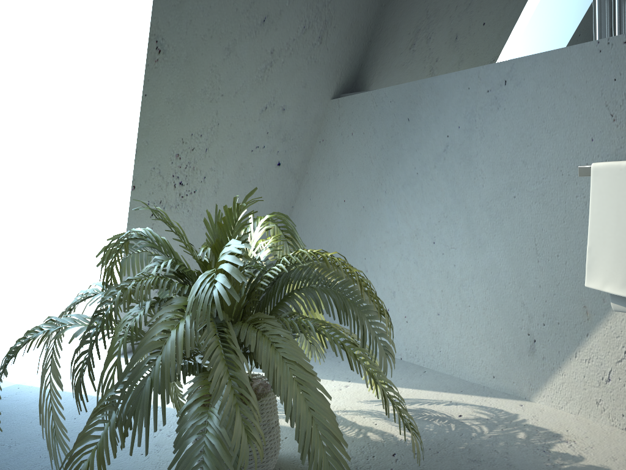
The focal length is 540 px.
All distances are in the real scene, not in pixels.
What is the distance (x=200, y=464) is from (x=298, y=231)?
195cm

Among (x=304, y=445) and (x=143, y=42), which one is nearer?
(x=304, y=445)

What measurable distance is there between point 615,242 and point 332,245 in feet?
4.90

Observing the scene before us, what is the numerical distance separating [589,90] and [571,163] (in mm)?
228

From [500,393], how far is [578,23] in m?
1.34

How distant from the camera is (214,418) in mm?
1175

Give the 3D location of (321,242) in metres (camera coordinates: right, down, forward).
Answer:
(0.05, 0.04, 2.85)

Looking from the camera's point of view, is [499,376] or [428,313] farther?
[428,313]

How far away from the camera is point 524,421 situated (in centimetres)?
186

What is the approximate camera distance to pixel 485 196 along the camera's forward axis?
6.60 ft

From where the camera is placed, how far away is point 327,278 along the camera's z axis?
5.28 ft

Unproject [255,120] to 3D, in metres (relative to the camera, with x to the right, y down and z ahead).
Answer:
(-0.26, -0.51, 2.43)

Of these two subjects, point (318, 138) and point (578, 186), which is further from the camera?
point (318, 138)

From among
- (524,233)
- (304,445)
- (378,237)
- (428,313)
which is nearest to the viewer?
(304,445)

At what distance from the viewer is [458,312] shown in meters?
2.20

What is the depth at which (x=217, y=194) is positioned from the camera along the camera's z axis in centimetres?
260

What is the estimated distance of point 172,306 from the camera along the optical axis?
1.37 m

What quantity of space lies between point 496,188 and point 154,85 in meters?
1.32

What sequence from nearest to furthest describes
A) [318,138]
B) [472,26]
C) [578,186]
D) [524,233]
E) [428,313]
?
[578,186] → [524,233] → [472,26] → [428,313] → [318,138]

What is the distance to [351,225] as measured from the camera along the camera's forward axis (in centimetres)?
264

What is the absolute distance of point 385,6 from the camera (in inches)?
94.6

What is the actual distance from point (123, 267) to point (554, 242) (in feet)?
4.78

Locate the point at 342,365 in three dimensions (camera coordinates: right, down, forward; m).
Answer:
(0.14, 0.60, 2.51)
